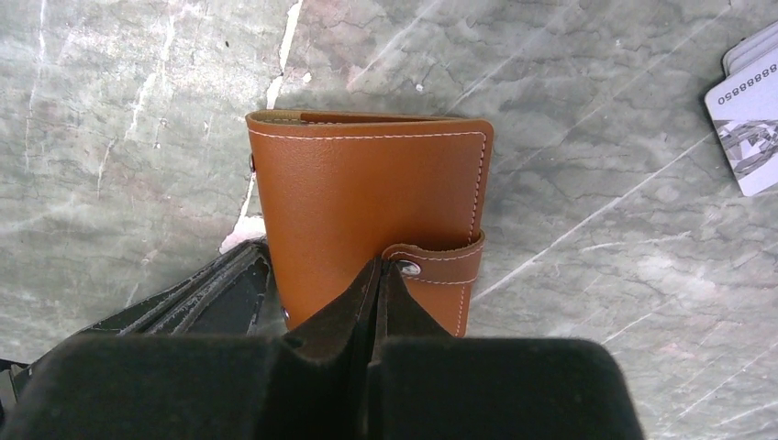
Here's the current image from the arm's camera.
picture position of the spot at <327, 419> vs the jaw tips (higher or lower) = lower
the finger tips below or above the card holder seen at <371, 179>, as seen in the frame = below
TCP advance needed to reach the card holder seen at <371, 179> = 11 millimeters
